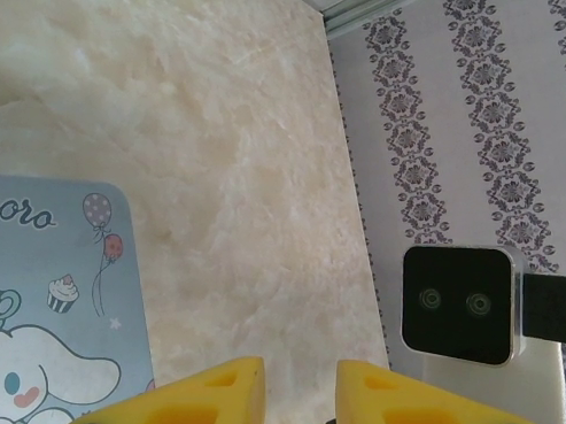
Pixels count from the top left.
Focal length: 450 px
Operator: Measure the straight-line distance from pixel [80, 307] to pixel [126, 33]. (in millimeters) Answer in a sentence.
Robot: In the real scene, pixel [80, 307] and pixel [126, 33] are separated by 247 mm, point to point.
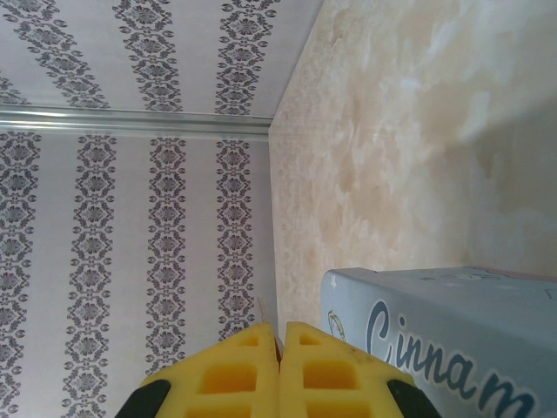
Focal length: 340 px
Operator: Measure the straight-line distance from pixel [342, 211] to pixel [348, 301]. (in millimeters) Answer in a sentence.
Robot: In the real scene, pixel [342, 211] and pixel [348, 301] are separated by 201 mm, point to point.
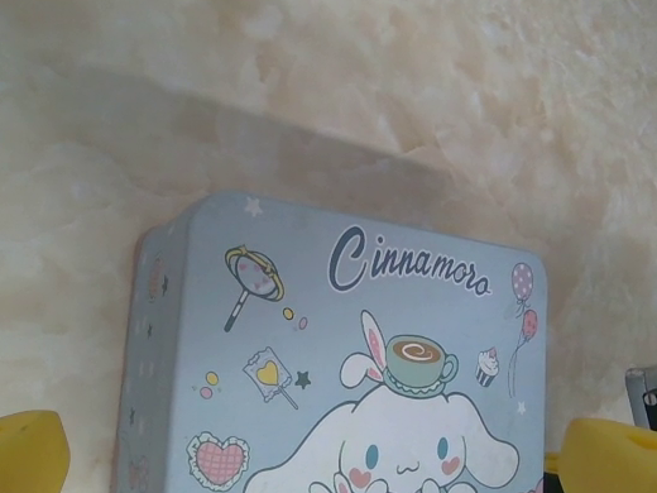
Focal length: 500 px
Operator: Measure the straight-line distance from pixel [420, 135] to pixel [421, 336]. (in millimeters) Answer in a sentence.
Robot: In the real scene, pixel [420, 135] and pixel [421, 336] are separated by 155 mm, point to point.
